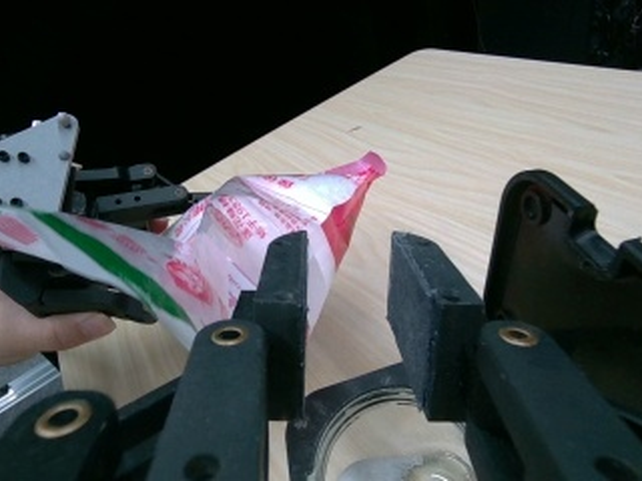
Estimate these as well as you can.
For pixel (91, 307) and pixel (580, 295), whose distance to the camera is larger?
pixel (91, 307)

What depth would a depth sensor at the camera report for pixel (466, 295)? Give it in cm. Just the number.
7.8

Kindly provide the distance between pixel (91, 307) and pixel (247, 405). Give it in cm. Just the number.
19.5

